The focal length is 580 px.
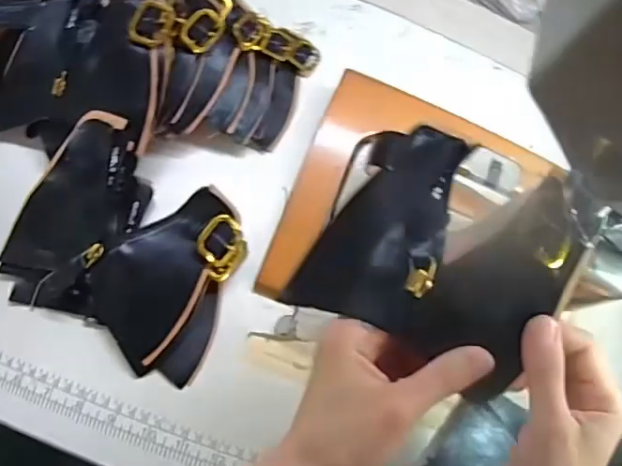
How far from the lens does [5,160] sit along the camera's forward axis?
42.1 cm

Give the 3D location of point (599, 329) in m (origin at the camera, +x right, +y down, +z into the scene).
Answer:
(0.245, 0.075, 0.443)

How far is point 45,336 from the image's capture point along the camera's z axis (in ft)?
1.234

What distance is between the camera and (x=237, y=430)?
37.5 centimetres

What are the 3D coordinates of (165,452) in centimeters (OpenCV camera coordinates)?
(-10.1, 14.6, 36.3)

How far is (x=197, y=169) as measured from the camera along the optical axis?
1.473 ft

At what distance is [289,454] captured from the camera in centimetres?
27.1

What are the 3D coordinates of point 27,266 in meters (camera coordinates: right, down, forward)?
(-0.206, 0.017, 0.384)

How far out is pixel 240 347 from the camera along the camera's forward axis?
0.395m

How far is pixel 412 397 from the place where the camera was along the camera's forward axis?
0.256m

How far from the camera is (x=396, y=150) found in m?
0.311

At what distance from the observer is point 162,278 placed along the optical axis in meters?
0.379
